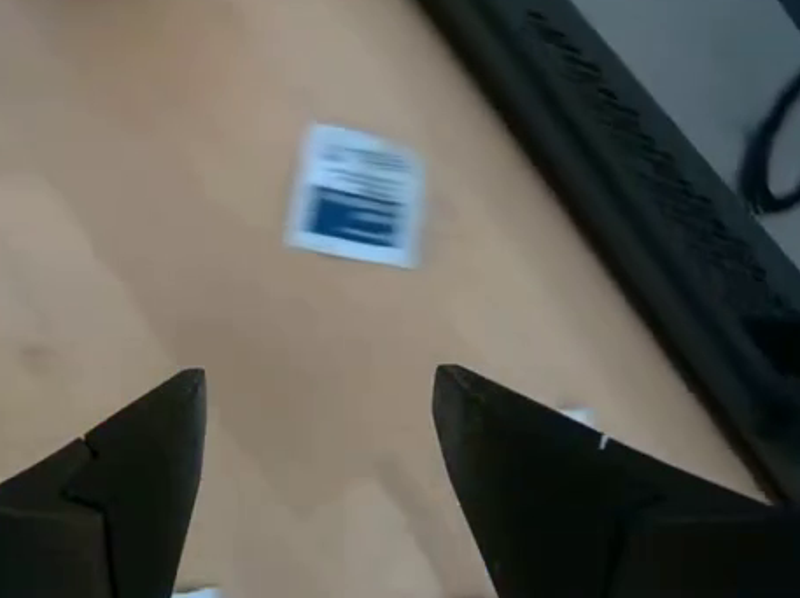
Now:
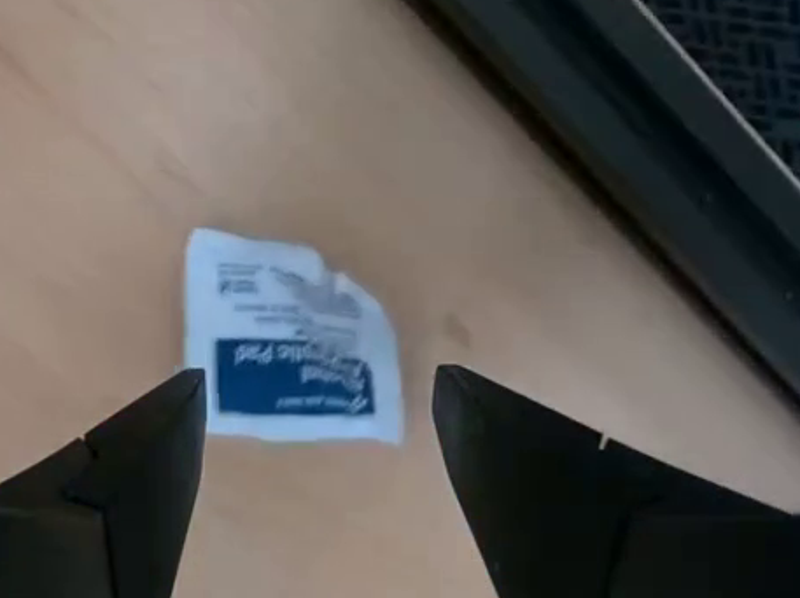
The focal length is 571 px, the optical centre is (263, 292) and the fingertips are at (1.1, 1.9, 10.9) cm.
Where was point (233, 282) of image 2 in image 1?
[333, 155]
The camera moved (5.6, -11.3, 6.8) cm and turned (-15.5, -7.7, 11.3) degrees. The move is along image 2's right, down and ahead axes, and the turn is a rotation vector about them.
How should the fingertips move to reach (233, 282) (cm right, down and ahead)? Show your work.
Match in image 1: (333, 155)
Lens distortion: small
Without the rotation = (333, 155) rotated by (15.5, 7.7, -11.3) degrees = (376, -51)
Shift in y = -51 − 282 = -333 px
Pixels from centre = -51 − 292 = -343 px
Depth = (focal length × move down − pixels from centre × move ahead) / shift = (571 × (-11.3) − (-343) × 6.8) / (-333) = (-6452.3 − (-2332.4)) / (-333) = -4119.9 / (-333) = 12.4 cm
Right of the camera = (x − centre x) × depth / focal length = (233 − 263) × 12.4 / 571 = -0.7 cm
Down from the camera = (y − centre y) × depth / focal length = (282 − 292) × 12.4 / 571 = -0.2 cm
From the fingertips = (right, down, depth) − fingertips = (-0.7, -0.2, 12.4) − (1.1, 1.9, 10.9) = (-1.8, -2.1, 1.5) cm
Between the fingers? no
